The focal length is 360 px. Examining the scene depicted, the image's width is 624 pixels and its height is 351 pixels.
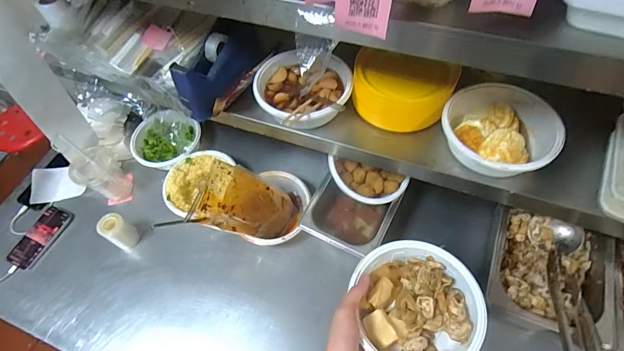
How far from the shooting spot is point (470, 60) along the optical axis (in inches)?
26.88

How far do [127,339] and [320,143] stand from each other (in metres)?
0.581

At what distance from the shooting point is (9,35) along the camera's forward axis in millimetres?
621

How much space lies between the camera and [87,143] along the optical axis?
0.796 meters

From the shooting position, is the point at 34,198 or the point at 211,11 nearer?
the point at 211,11

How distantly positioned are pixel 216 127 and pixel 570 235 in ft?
2.622

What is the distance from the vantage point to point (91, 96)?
76.6cm

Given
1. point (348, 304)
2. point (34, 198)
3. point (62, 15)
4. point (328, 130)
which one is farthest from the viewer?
point (34, 198)

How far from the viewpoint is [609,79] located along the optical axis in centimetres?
64.6

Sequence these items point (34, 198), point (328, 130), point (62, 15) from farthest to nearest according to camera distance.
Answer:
point (34, 198) > point (62, 15) > point (328, 130)

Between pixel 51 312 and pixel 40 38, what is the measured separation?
0.563 meters

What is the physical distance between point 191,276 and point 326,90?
1.499ft

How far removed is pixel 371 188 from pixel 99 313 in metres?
0.602

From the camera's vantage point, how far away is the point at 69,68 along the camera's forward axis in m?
0.755

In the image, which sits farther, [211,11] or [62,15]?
[62,15]

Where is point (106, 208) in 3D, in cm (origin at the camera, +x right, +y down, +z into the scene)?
(-48.5, 7.7, 83.8)

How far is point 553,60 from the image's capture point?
2.132 feet

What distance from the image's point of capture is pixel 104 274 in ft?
2.462

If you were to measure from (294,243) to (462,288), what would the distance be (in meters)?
0.390

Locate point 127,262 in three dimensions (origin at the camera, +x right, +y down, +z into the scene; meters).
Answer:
(-0.394, 0.185, 0.760)

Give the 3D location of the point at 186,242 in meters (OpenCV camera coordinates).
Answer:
(-0.267, 0.142, 0.754)

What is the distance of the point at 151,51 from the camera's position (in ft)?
2.495

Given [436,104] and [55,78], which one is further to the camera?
[55,78]
